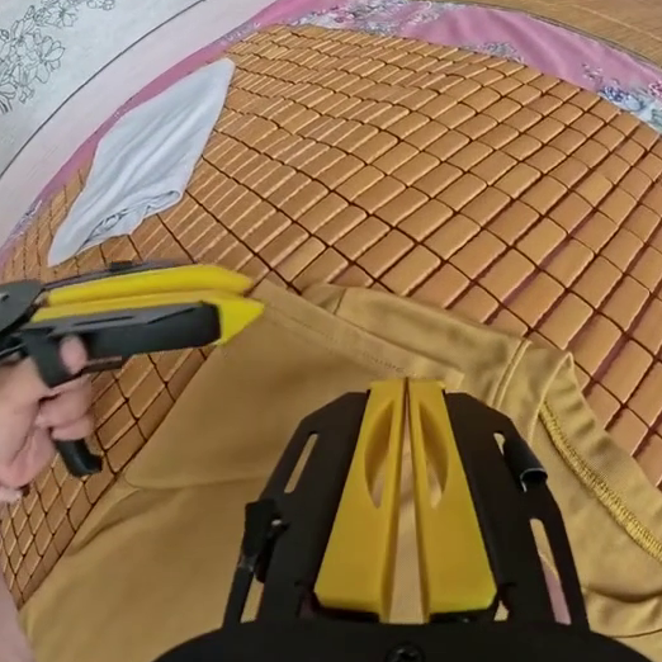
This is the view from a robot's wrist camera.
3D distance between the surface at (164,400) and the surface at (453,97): 38.8 centimeters.
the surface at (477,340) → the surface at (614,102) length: 34.2 centimeters.
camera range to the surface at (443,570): 5.4 centimeters.
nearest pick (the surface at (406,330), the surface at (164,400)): The surface at (406,330).
